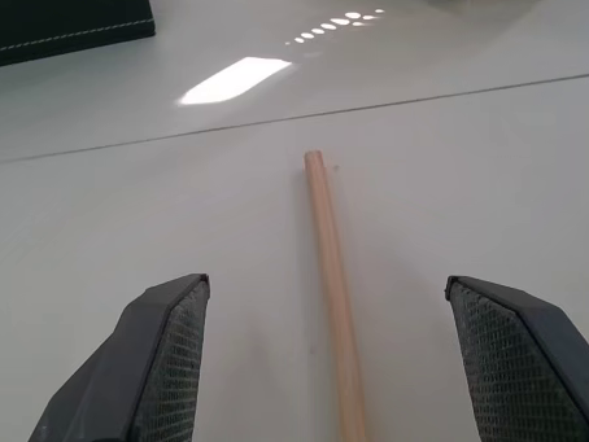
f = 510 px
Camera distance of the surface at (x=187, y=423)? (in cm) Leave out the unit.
8.0
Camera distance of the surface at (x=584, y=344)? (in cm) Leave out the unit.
7.0
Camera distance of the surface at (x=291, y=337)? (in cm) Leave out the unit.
14.4
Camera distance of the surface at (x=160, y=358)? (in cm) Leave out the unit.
6.8
